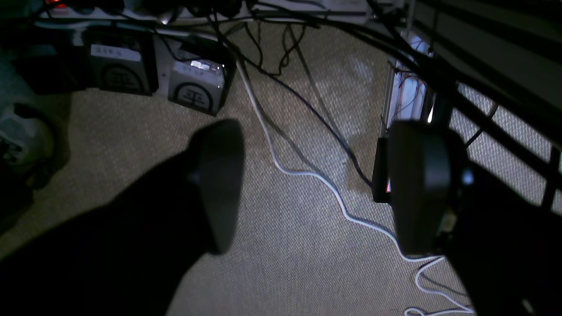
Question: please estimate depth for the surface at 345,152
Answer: Depth: 548 mm.

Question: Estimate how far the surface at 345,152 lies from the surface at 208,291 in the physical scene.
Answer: About 469 mm apart.

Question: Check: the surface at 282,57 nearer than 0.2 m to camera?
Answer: No

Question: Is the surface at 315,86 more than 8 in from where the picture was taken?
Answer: Yes

